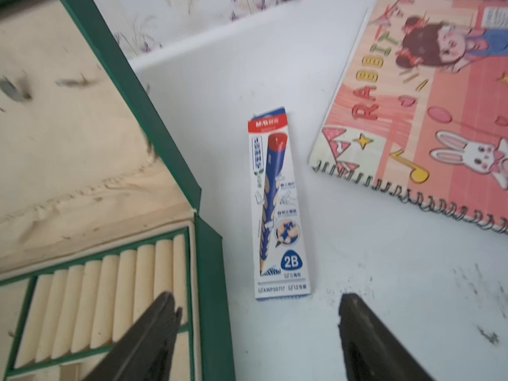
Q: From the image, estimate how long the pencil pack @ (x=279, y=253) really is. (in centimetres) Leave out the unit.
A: 18.3
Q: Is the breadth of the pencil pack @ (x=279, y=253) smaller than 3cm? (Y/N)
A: N
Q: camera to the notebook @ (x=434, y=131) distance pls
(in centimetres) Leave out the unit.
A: 25.6
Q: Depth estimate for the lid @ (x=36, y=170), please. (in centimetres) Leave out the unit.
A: 20.3
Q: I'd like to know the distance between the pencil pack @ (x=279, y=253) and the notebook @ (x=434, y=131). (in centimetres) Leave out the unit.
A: 19.1
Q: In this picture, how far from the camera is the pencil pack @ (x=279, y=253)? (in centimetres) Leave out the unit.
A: 22.8
